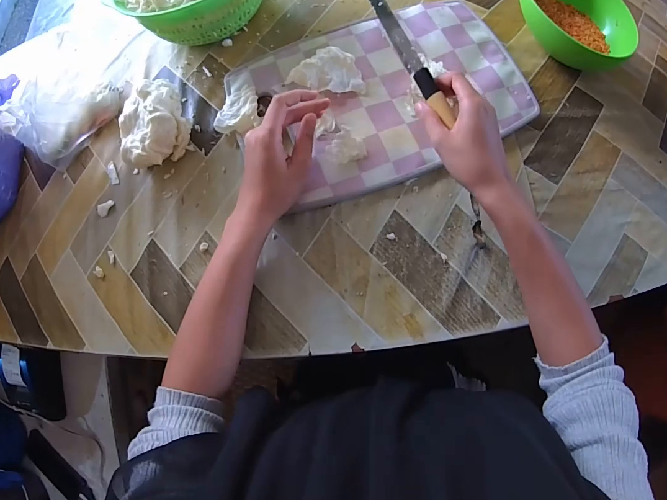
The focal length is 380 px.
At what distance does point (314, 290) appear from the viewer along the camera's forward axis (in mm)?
392

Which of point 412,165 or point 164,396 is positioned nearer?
point 164,396

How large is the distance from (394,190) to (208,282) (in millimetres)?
215

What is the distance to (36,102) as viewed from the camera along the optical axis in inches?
13.10

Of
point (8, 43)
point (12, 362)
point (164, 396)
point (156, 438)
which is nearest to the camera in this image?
point (156, 438)

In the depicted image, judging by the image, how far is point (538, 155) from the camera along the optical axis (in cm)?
40.6

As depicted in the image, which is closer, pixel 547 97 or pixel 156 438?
pixel 156 438

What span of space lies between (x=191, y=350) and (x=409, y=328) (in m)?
0.214

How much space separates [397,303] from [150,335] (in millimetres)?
273

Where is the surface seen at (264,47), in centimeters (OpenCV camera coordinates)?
(-8.6, -27.0, 45.2)

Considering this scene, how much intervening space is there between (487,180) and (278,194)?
18.9 centimetres

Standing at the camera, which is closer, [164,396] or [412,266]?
[164,396]

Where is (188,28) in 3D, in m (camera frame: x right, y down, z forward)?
(-0.171, -0.268, 0.382)

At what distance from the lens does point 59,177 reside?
438 mm

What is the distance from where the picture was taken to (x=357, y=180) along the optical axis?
39.9cm

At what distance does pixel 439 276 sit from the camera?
388 mm

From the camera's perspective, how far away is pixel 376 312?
1.261ft

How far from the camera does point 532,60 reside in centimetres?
42.5

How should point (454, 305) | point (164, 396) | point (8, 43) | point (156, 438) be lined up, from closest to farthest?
point (156, 438), point (164, 396), point (454, 305), point (8, 43)

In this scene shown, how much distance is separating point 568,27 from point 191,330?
2.043 feet

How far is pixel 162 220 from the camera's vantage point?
414 millimetres

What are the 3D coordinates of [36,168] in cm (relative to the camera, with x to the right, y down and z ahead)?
(-45.0, -11.5, 44.4)

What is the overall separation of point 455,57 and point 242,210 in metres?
0.321
